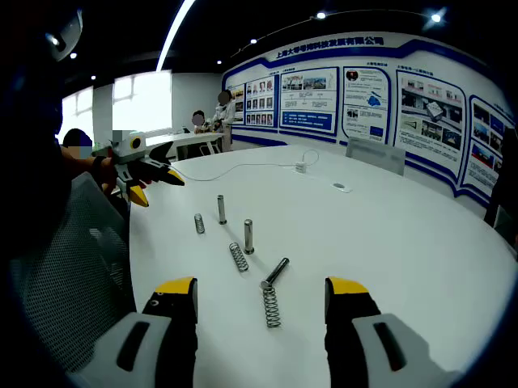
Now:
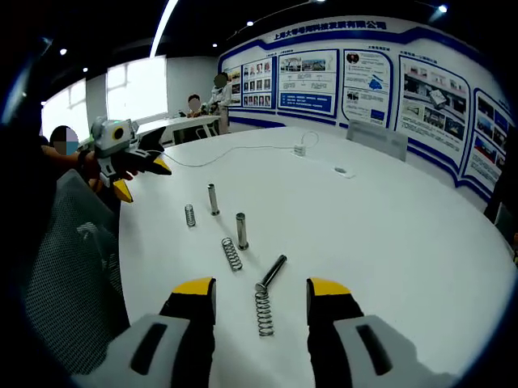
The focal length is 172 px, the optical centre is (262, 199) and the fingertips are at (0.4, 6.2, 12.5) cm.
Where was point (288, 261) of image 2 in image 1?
[290, 264]
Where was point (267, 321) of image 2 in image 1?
[274, 314]
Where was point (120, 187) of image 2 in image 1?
[136, 192]
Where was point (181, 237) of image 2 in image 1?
[191, 242]
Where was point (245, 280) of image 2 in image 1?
[251, 279]
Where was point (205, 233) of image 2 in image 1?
[213, 239]
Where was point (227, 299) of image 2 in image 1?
[235, 296]
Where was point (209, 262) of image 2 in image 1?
[217, 264]
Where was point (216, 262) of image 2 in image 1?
[224, 264]
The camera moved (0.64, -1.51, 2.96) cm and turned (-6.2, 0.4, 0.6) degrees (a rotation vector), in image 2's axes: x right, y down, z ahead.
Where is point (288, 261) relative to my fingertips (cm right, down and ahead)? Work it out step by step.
In image 1: (290, 264)
Lens distortion: small
Corrected for the turn = (290, 264) rotated by (6.2, -0.4, -0.6) degrees = (288, 243)
Shift in y = 243 - 261 = -18 px
Pixels from centre = 243 - 199 = 44 px
Depth = (focal length × move down - pixels from centre × move ahead) / shift = (172 × (-1.51) - 44 × 2.96) / (-18) = (-259.72 - 130.24) / (-18) = -389.96 / (-18) = 21.7 cm
Right of the camera ≈ 3.5 cm
Down from the camera ≈ 8.3 cm
Offset = (right, down, depth) - fingertips = (3.5, 8.3, 21.7) - (0.4, 6.2, 12.5) = (3.1, 2.1, 9.2) cm
Is that point where the fingertips would close? no
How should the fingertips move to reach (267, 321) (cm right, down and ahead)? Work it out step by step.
In image 1: (274, 314)
Lens distortion: too large to triangulate
Estimated depth ≈ 14.9 cm
Right of the camera ≈ 0.6 cm
Down from the camera ≈ 12.9 cm
Offset = (right, down, depth) - fingertips = (0.6, 12.9, 14.9) - (0.4, 6.2, 12.5) = (0.2, 6.7, 2.4) cm
Is that point where the fingertips would close? no
